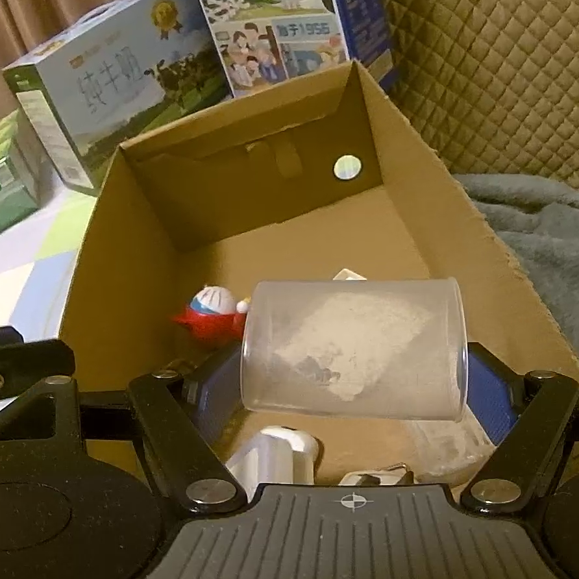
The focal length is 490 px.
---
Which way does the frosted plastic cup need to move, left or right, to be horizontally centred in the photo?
Left

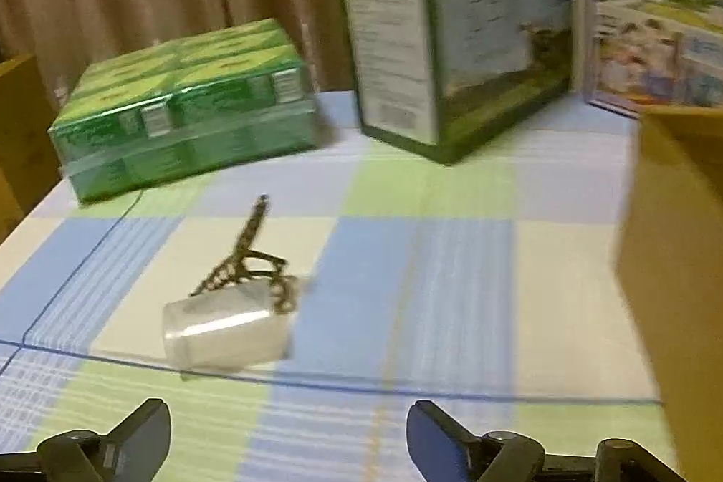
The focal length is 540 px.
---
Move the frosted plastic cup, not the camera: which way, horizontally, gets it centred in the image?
Right

